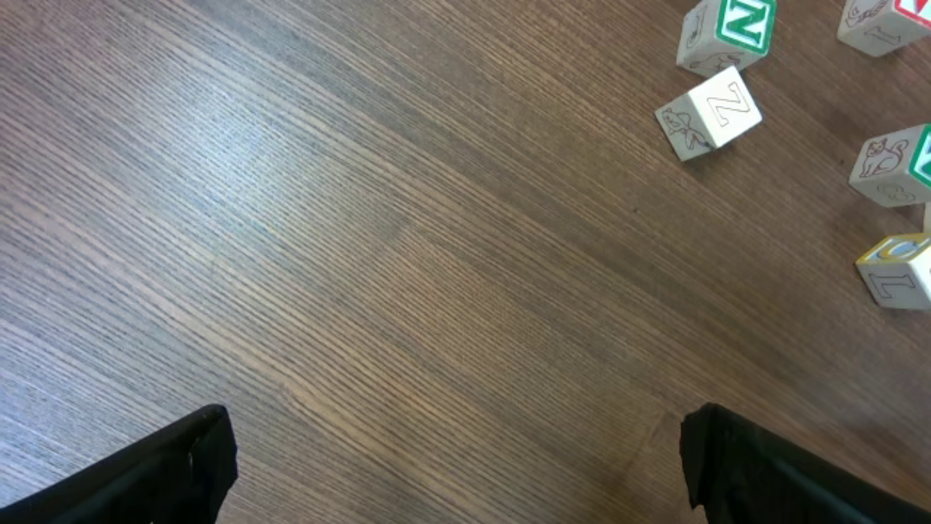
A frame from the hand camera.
- Which vertical way does the arm shift, in its camera's picture, to aim straight at the plain pale wooden cube seen at (713, 114)?
= up
- Would the plain pale wooden cube seen at (713, 114) remain out ahead of the end effector after it moves 0.3 m forward? (Y/N)
= N
- Where does the plain pale wooden cube seen at (713, 114) sit, left or right, with respect to the gripper?
= right
